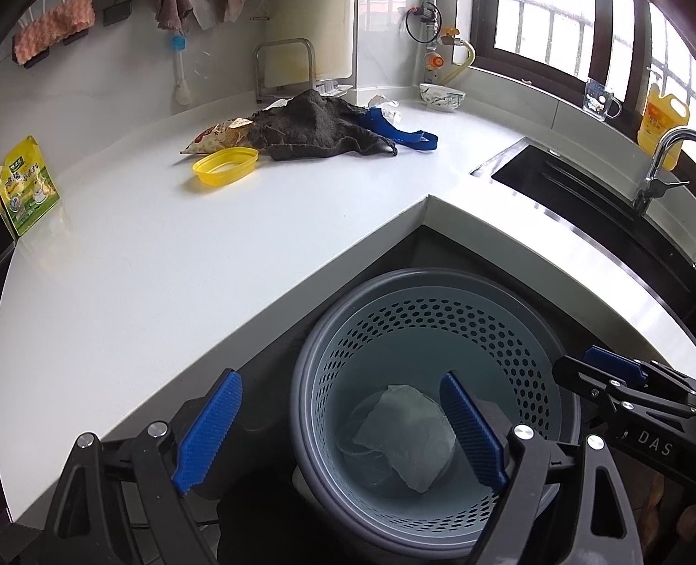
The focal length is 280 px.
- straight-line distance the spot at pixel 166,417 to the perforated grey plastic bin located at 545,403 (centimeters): 33.5
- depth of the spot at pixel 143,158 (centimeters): 38.3
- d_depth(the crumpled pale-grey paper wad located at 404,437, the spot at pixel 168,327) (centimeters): 24.0
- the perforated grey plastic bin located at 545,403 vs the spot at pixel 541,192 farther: spot at pixel 541,192
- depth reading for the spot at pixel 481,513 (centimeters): 16.9
